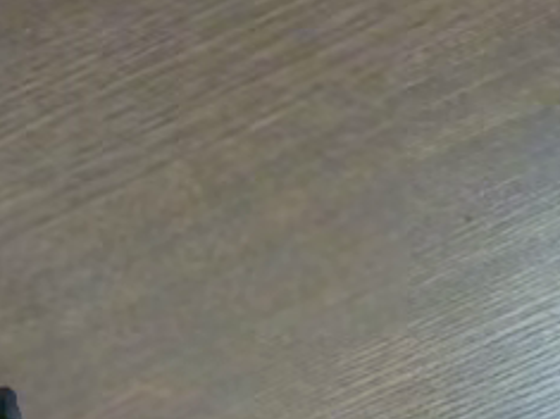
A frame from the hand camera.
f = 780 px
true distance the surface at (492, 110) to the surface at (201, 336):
12.7 cm.
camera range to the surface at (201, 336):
27.9 cm.
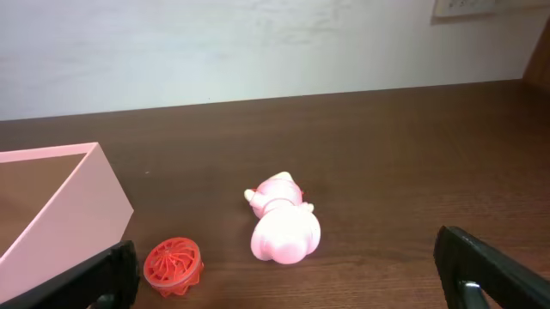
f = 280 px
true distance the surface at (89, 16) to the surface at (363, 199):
57.9 cm.
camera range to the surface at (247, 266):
27.8 cm.
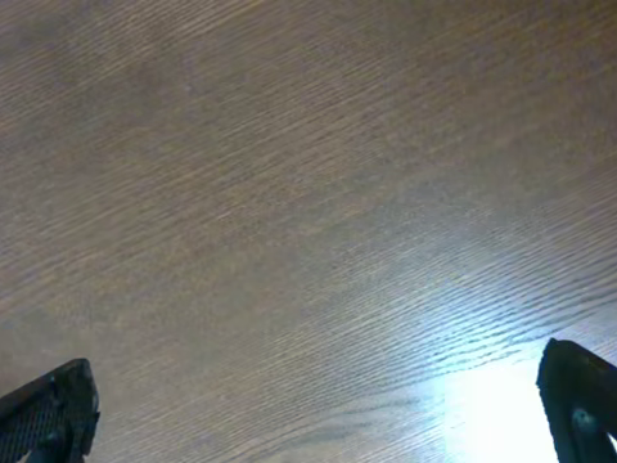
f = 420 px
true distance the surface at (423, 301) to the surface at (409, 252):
3.4 cm.
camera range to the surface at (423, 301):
27.5 cm.
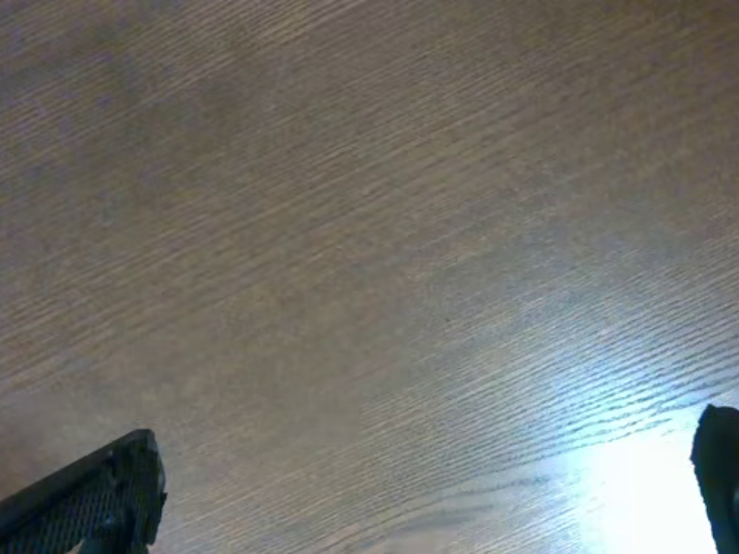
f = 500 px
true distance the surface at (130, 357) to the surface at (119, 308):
2.7 cm.
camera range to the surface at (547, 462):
27.1 cm.
